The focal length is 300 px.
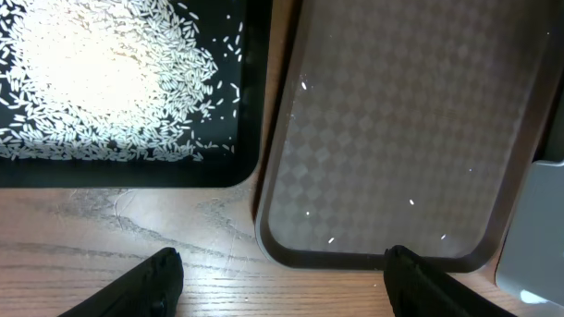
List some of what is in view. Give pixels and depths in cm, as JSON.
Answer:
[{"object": "dark-brown serving tray", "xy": [399, 128], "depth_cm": 28.3}]

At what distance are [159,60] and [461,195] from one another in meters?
0.324

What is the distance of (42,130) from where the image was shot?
0.199 m

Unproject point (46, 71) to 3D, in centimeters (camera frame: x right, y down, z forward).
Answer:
(-15.3, -5.6, 19.2)

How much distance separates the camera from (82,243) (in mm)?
224

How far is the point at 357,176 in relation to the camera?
280 mm

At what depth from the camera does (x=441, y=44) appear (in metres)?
0.277

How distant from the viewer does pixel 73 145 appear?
20.6cm

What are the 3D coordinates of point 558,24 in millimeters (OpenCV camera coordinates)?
(290, -140, 312)

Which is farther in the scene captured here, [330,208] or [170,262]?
[330,208]

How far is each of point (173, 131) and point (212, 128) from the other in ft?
0.094

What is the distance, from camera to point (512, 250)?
361 millimetres

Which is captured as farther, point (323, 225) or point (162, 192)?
point (323, 225)

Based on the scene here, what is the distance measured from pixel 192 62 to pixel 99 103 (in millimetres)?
70

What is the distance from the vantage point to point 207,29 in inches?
8.48

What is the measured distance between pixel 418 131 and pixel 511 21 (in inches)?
5.79

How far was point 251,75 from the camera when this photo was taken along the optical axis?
0.739 feet

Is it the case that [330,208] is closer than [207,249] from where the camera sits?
No
